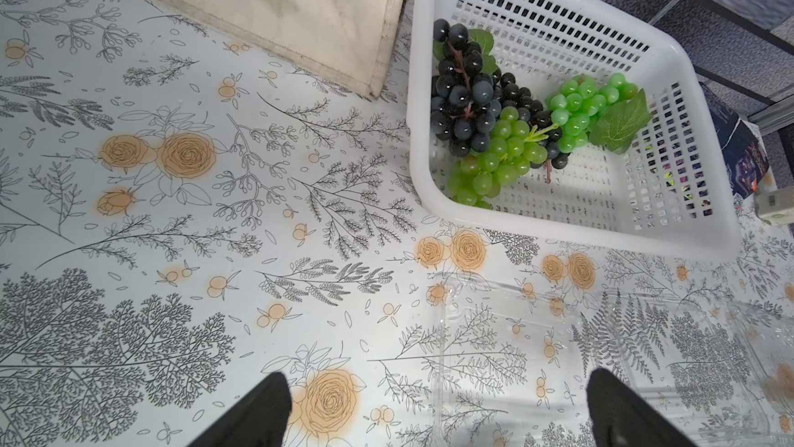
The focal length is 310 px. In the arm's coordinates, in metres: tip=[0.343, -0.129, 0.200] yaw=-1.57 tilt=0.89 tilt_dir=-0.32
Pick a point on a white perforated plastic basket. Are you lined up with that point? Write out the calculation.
White perforated plastic basket: at (649, 200)
Going straight down, the gripper lands at: (356, 352)
Error right in the picture ~ 0.334 m
Error up in the picture ~ 0.154 m
Picture right, in the arm's axes = (cos(yaw), sin(yaw)) = (cos(-1.57), sin(-1.57)) = (0.001, -1.000)
Picture up, in the arm's axes = (-sin(yaw), cos(yaw)) = (1.000, 0.001)
Move = error right * picture right + error up * picture up = 0.334 * (0.001, -1.000) + 0.154 * (1.000, 0.001) = (0.154, -0.334) m
New position = tip + move = (0.343, -0.129) + (0.154, -0.334) = (0.497, -0.463) m
Length of the move = sqrt(0.154**2 + (-0.334)**2) = 0.368 m
Lined up (within 0.02 m)? 0.368 >= 0.02, so no
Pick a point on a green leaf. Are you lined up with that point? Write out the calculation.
Green leaf: at (625, 118)
Going straight down, the gripper lands at: (356, 352)
Error right in the picture ~ 0.286 m
Error up in the picture ~ 0.236 m
Picture right, in the arm's axes = (cos(yaw), sin(yaw)) = (cos(-1.57), sin(-1.57)) = (0.001, -1.000)
Picture up, in the arm's axes = (-sin(yaw), cos(yaw)) = (1.000, 0.001)
Move = error right * picture right + error up * picture up = 0.286 * (0.001, -1.000) + 0.236 * (1.000, 0.001) = (0.236, -0.286) m
New position = tip + move = (0.343, -0.129) + (0.236, -0.286) = (0.579, -0.415) m
Length of the move = sqrt(0.236**2 + (-0.286)**2) = 0.371 m
Lined up (within 0.02 m)? 0.371 >= 0.02, so no
